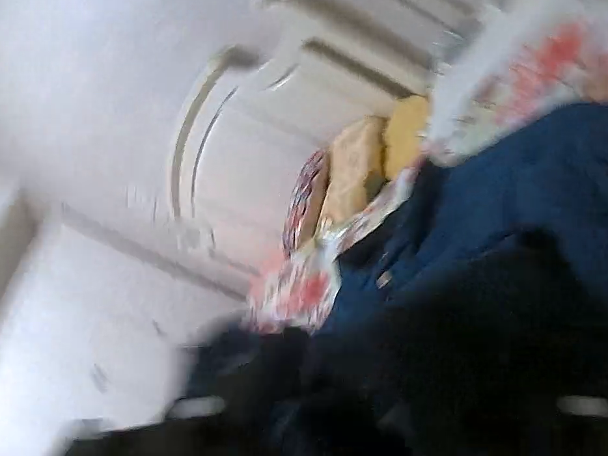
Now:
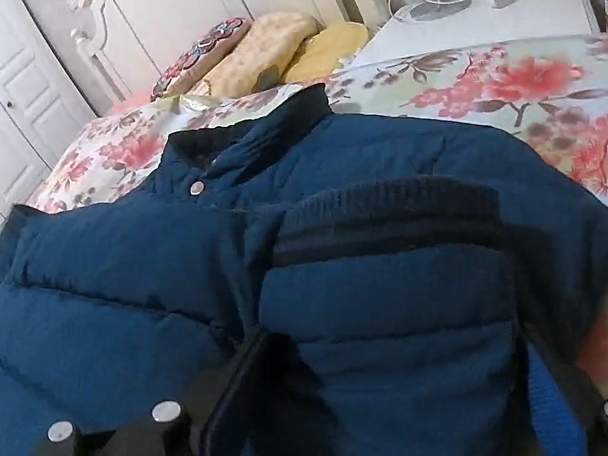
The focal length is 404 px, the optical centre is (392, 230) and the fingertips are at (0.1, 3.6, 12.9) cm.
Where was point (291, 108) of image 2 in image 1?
[420, 185]
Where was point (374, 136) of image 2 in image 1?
[488, 162]
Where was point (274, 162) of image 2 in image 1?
[433, 227]
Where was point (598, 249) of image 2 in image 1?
out of view
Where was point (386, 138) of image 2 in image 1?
[497, 158]
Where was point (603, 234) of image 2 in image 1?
out of view
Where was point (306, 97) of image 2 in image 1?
[425, 172]
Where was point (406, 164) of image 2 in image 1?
[521, 164]
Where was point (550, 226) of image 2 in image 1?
out of view
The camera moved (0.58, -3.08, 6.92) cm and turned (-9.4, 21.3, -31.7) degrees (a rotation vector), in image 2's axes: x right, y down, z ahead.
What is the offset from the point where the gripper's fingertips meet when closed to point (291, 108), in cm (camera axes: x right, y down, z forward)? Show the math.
In image 1: (420, 185)
Lens distortion: too large to triangulate
Depth by eye ≈ 29.8 cm
Right of the camera ≈ -7.9 cm
Down from the camera ≈ -9.5 cm
Offset = (right, down, depth) - fingertips = (-7.9, -9.5, 29.8) - (0.1, 3.6, 12.9) = (-8.0, -13.1, 16.9) cm
Between the fingers? no
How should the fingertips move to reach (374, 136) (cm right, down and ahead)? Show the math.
In image 1: (488, 162)
Lens distortion: small
With the camera's turn undone = (488, 162) rotated by (9.4, -21.3, 31.7) degrees = (383, 118)
Parallax in y = 118 - 136 = -18 px
Pixels from centre = 118 - 230 = -112 px
Depth = (focal length × move down - pixels from centre × move ahead) / parallax = (404 × (-3.08) - (-112) × 6.92) / (-18) = (-1244.32 - (-775.04)) / (-18) = -469.28 / (-18) = 26.1 cm
Right of the camera = (x - centre x) × depth / focal length = (374 - 392) × 26.1 / 404 = -1.2 cm
Down from the camera = (y - centre y) × depth / focal length = (136 - 230) × 26.1 / 404 = -6.1 cm
Offset = (right, down, depth) - fingertips = (-1.2, -6.1, 26.1) - (0.1, 3.6, 12.9) = (-1.3, -9.7, 13.2) cm
Between the fingers? no
